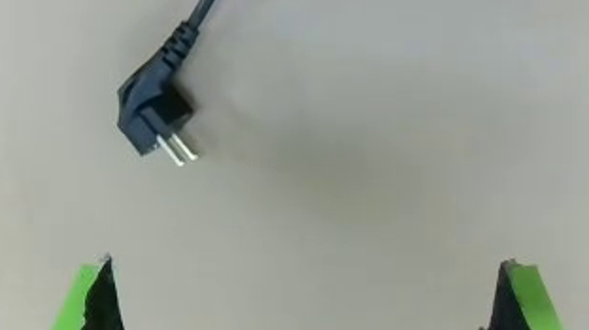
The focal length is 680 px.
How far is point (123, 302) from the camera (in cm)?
38.1
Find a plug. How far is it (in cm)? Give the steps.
Pixel: (155, 110)
Edges: (117, 93), (182, 93)
Apparent size = 182 - 117 = 65 px
Physical size ~ 3.3 cm
Depth = focal length * physical size / apparent size = 680 * 3.3 / 65 = 34.5 cm
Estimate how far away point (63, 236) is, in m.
0.385
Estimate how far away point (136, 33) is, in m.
0.362
